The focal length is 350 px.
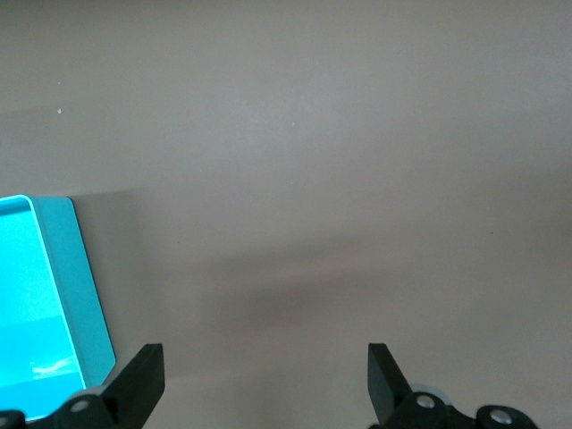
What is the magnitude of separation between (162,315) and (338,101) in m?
0.461

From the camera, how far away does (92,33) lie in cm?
52.4

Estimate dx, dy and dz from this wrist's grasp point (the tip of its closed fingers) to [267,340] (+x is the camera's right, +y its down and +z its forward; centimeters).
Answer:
(-2.6, 14.9, 43.5)

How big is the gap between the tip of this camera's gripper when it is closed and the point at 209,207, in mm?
425

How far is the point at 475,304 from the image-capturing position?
593 millimetres

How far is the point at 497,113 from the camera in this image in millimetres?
547

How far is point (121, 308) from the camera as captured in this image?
589 millimetres

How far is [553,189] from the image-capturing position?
566 millimetres

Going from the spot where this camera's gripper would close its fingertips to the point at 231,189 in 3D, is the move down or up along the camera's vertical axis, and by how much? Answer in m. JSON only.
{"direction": "up", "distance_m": 0.108}

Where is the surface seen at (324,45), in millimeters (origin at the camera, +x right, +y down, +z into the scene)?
(55, -266, 530)

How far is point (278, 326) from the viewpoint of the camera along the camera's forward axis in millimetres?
596

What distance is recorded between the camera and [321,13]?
1.717 feet

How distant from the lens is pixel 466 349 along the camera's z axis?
23.82 inches

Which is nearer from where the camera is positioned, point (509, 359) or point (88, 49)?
point (88, 49)

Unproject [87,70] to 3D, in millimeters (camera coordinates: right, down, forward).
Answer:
(-313, -230, 532)

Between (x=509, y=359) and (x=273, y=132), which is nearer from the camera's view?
(x=273, y=132)

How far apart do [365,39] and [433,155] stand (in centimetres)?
21.0

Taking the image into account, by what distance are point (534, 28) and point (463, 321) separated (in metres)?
0.482

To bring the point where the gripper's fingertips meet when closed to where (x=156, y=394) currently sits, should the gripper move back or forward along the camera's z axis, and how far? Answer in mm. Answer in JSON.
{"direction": "back", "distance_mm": 23}

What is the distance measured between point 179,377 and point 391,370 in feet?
1.912

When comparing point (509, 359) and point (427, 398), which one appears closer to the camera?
point (427, 398)

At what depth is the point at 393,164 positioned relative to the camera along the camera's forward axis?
0.557 m

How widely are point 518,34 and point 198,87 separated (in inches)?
19.74

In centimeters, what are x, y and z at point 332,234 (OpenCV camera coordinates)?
(7.3, 2.7, 57.3)

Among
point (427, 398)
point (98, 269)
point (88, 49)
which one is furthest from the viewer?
point (98, 269)

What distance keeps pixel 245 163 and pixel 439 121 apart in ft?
1.036

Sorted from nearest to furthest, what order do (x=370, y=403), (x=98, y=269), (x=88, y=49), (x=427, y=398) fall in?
1. (x=427, y=398)
2. (x=88, y=49)
3. (x=98, y=269)
4. (x=370, y=403)
